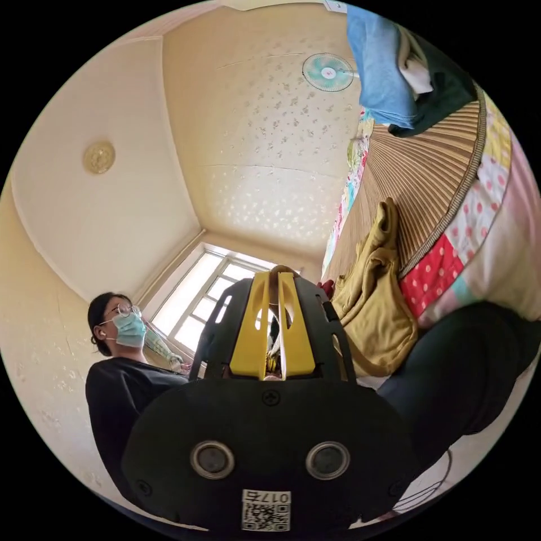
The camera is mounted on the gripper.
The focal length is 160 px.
Operator: Distance between the spot at (306, 252) and the spot at (184, 228) please
(in centimeters) Tell me briefly.
Robot: Approximately 226 centimetres.
Operator: Please determine how far apart the spot at (155, 220) and the spot at (180, 158) are. (in centimeters) Tell me briefly.
Robot: Estimated: 104 centimetres.
Operator: How far does the spot at (180, 158) lie from the point of view of this shot (centimeters)? Tell me briefly.
Robot: Somewhere near 179 centimetres.
Operator: Let me check the distance from the spot at (255, 250) to the spot at (240, 337). (in centimeters) Tell me briefly.
Robot: I'd say 262 centimetres.
Operator: What's farther from the viewpoint: the spot at (184, 228) or the spot at (240, 337)? Tell me briefly.
Robot: The farther one is the spot at (184, 228).
